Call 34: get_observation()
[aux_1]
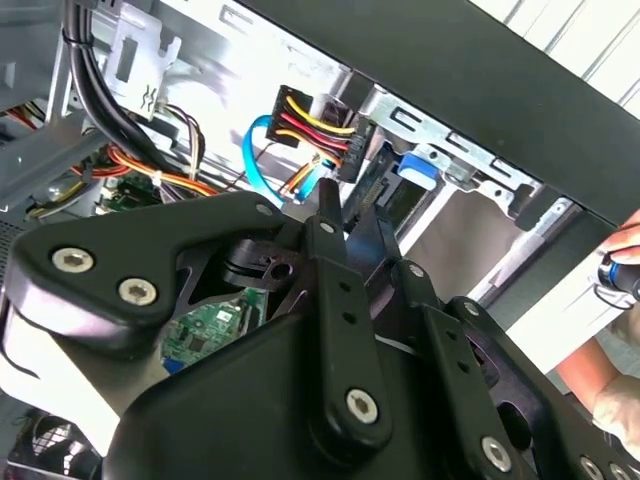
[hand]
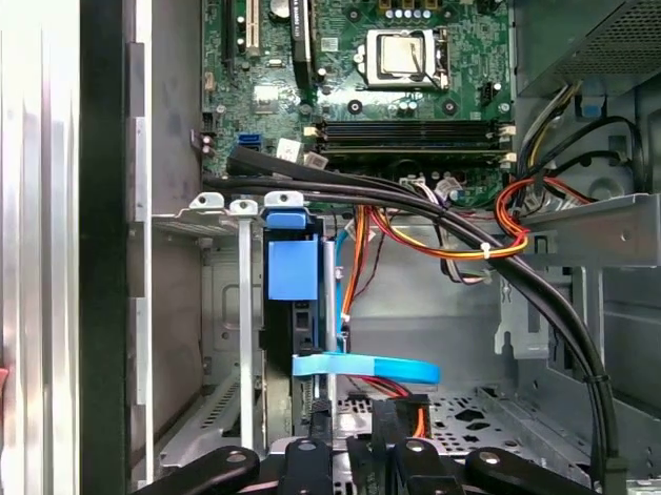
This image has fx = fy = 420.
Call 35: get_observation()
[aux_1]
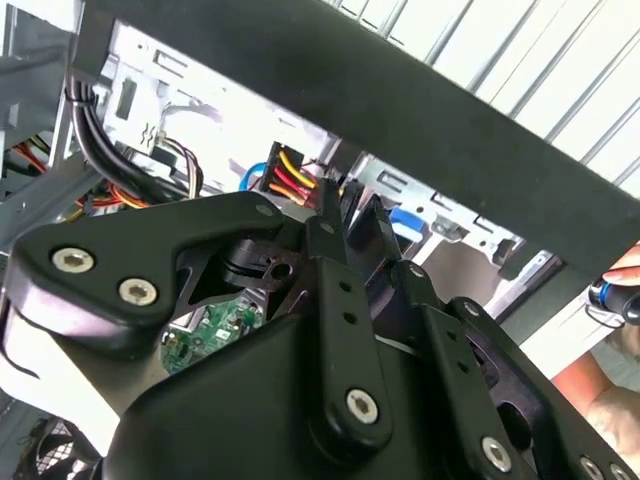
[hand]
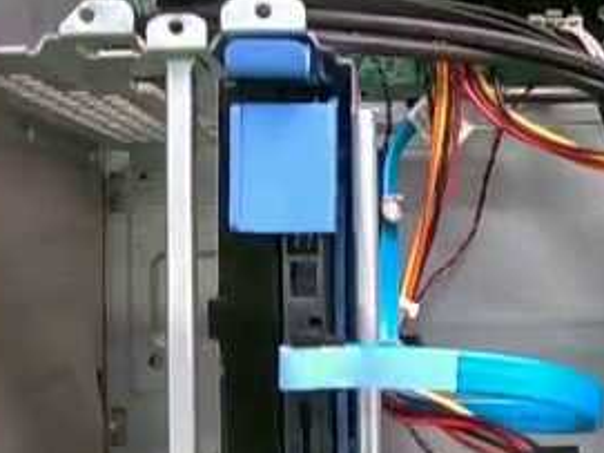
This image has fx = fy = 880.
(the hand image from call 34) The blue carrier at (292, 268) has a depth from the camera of 18.2 centimetres.
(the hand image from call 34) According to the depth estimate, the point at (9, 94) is 34.4 centimetres from the camera.
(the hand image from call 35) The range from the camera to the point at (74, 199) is 30.4 centimetres.
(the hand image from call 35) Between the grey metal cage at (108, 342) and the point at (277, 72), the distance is 18.8 centimetres.
